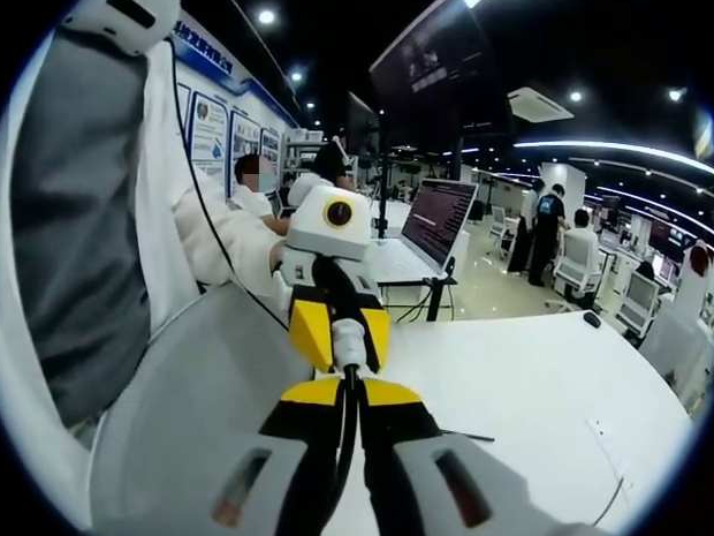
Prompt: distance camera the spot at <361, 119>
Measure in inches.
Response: about 46.8 in

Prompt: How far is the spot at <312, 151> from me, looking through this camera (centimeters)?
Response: about 403.7 cm

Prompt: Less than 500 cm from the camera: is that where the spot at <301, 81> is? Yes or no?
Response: yes

